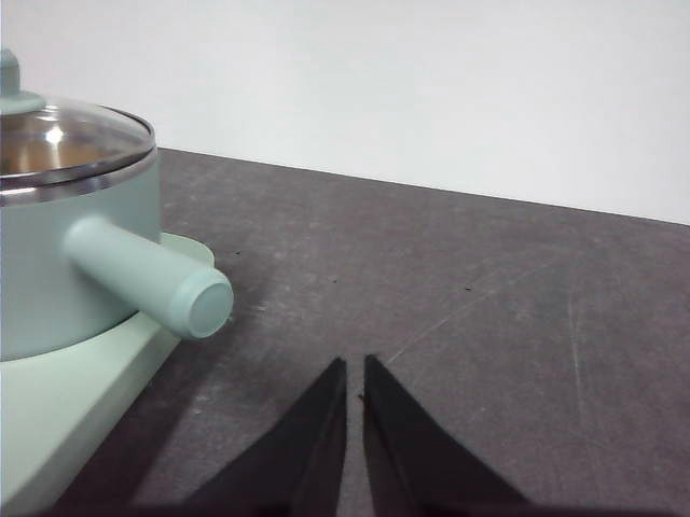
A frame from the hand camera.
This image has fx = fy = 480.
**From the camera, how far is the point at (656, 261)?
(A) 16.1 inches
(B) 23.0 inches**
B

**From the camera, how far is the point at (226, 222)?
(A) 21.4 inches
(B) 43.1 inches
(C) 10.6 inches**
A

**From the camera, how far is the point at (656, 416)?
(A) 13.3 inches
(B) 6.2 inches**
A

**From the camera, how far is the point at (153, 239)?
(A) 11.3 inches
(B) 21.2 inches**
A

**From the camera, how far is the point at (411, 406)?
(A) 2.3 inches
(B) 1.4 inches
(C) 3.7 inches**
C

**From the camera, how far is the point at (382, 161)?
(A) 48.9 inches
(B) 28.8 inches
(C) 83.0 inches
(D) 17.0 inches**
B

